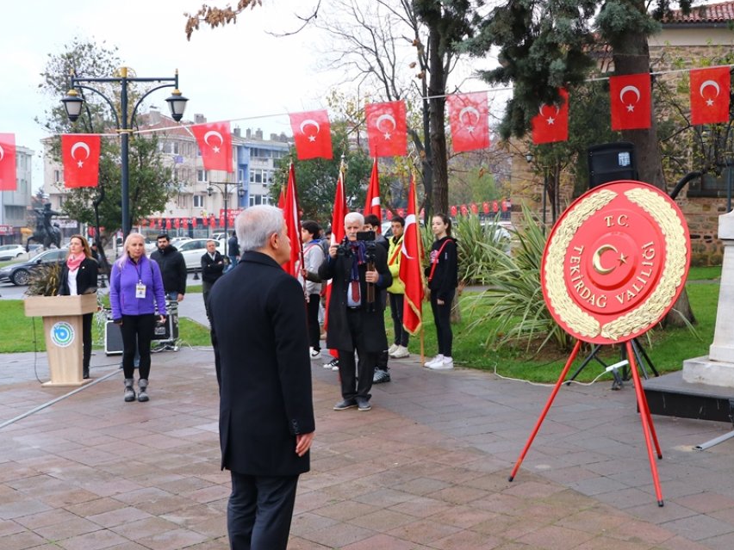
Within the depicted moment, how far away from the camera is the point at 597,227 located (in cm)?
564

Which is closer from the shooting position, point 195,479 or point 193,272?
point 195,479

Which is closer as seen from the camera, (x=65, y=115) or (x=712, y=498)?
(x=712, y=498)

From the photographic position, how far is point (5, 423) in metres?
8.52

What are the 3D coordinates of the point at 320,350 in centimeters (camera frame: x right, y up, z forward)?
(-63, -105, 1293)

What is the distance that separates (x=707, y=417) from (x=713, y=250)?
19.3 m

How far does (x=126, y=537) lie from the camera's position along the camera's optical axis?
16.5ft

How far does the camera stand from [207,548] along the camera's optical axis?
190 inches

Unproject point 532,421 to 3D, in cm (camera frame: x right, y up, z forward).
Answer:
(138, -122, 761)

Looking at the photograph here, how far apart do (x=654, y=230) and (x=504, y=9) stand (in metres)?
7.07

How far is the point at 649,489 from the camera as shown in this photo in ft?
17.8

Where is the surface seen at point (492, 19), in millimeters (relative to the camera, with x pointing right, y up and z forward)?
(1606, 3278, 11786)

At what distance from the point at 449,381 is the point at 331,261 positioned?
87.1 inches

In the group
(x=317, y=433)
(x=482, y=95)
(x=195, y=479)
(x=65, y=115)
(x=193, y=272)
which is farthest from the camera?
(x=193, y=272)

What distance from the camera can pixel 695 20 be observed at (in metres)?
25.8

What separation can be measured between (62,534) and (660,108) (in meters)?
23.0

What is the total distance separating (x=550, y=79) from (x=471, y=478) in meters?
6.79

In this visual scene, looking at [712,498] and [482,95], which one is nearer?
[712,498]

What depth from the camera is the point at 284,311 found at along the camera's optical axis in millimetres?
3768

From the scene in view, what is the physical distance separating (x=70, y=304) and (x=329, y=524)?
6599 mm

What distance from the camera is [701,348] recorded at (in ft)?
34.4

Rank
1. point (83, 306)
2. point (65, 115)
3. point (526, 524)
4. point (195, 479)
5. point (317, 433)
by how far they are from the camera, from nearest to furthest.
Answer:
point (526, 524) → point (195, 479) → point (317, 433) → point (83, 306) → point (65, 115)

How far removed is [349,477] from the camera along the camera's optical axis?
20.0ft
